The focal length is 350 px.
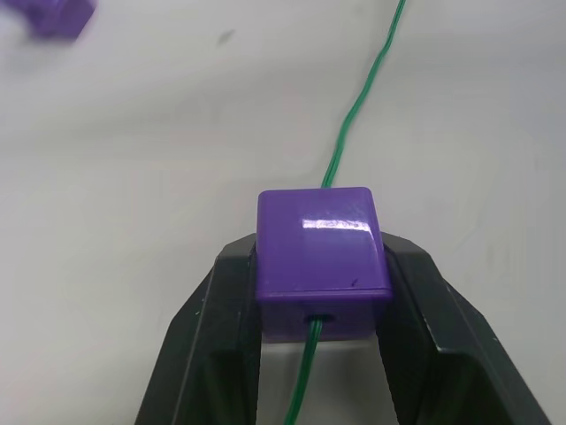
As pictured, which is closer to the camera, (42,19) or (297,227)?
(297,227)

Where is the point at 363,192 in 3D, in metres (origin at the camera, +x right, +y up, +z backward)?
(0.021, 0.005, -0.088)

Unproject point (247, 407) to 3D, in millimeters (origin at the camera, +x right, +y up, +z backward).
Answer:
(-6, -37, -65)

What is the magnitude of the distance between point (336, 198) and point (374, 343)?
1.52 inches

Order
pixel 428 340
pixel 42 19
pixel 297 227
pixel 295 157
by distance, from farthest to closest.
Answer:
1. pixel 42 19
2. pixel 295 157
3. pixel 297 227
4. pixel 428 340

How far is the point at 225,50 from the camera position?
15.6cm

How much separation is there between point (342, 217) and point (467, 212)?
50 mm

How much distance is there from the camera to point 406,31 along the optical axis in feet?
0.477

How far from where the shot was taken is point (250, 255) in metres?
0.080

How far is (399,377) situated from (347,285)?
0.021 metres

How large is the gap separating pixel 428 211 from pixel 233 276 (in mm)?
68

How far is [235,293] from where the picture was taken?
6.7 cm

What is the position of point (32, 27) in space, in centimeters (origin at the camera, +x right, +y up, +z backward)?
(-12.5, 9.2, -17.4)

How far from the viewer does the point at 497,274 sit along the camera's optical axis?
0.324 feet

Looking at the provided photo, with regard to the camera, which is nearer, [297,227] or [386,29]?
[297,227]

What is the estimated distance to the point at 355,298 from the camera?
7.1 centimetres

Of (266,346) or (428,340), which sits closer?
(428,340)

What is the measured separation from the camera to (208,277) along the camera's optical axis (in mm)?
76

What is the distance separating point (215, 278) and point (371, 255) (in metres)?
0.034

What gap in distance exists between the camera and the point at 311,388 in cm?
8.5

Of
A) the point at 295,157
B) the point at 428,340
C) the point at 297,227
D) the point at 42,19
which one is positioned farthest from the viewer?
the point at 42,19

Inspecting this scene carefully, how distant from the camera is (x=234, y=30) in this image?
0.161m

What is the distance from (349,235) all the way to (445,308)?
0.99 inches
